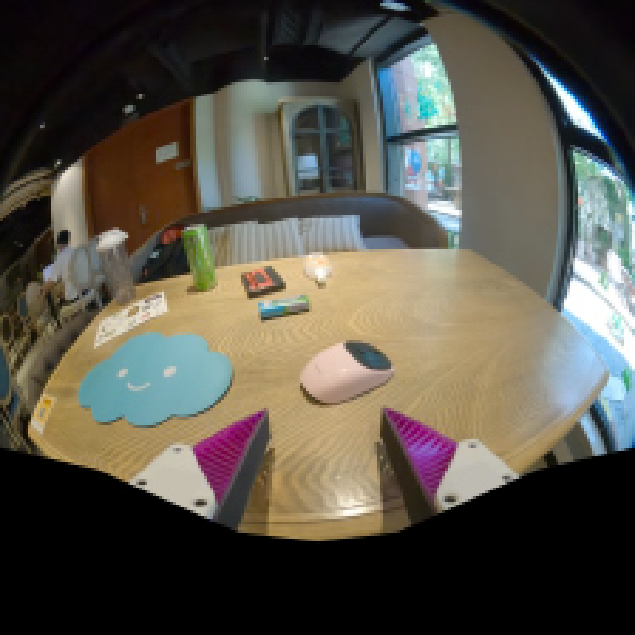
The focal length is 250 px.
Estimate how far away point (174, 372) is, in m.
0.300
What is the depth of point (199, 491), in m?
0.065
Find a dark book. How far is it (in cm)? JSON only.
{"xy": [256, 282], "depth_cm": 50.8}
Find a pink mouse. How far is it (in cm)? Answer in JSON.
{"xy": [341, 372], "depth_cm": 25.2}
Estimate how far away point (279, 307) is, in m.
0.403
